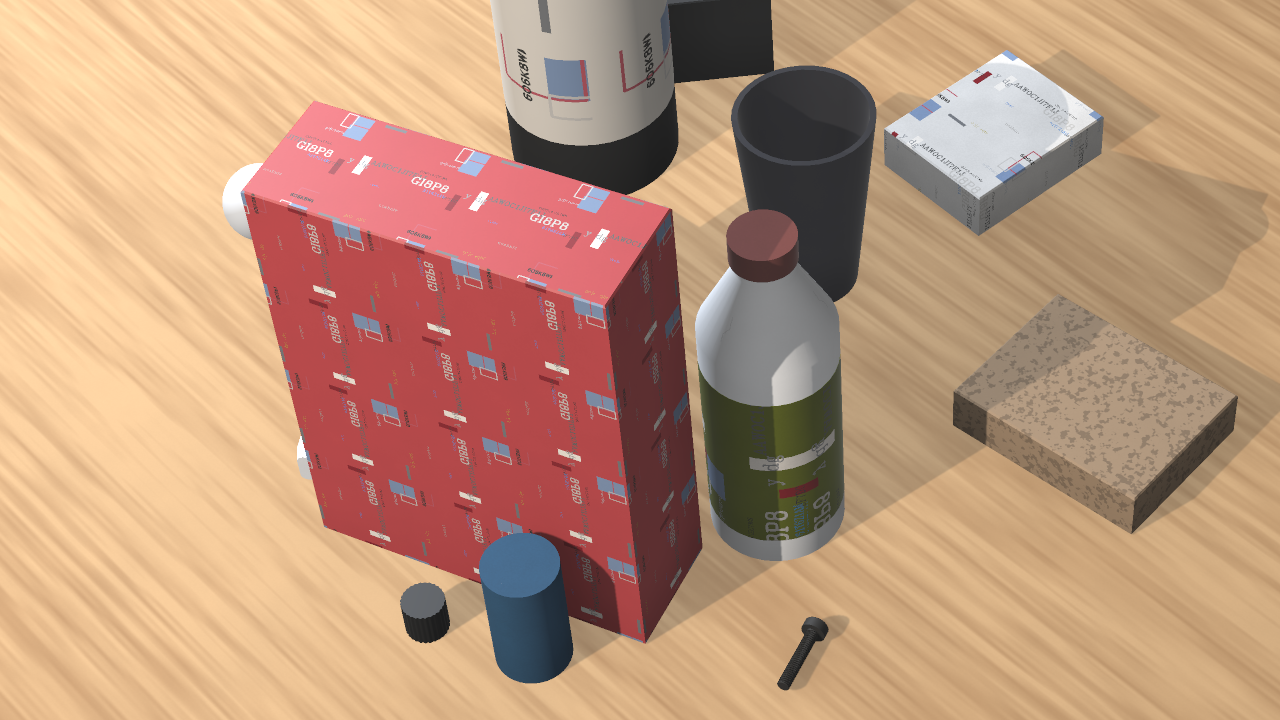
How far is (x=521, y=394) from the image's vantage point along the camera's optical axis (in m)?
1.166

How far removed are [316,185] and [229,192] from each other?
11.22 inches

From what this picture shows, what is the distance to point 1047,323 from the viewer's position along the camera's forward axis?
1338 mm

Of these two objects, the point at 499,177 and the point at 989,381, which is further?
the point at 989,381

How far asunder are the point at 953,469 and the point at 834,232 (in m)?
0.128

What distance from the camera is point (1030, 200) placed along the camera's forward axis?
56.20 inches

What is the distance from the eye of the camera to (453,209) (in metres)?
1.138

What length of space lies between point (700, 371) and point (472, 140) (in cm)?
31.3

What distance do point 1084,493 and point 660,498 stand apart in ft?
0.676

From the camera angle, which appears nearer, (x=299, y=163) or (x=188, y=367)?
(x=299, y=163)

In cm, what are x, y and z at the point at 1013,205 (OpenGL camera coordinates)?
(18.8, 7.8, -141.9)

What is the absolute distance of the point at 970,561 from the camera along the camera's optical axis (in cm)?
128.0

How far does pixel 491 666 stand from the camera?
1.260 meters

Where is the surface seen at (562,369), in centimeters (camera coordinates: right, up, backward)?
(-3.1, -0.4, -113.9)

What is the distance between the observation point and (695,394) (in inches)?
53.50

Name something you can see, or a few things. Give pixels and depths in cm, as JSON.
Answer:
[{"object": "box", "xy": [993, 142], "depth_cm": 142.0}]

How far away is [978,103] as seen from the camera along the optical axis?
1440mm

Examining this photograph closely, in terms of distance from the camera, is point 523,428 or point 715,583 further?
point 715,583
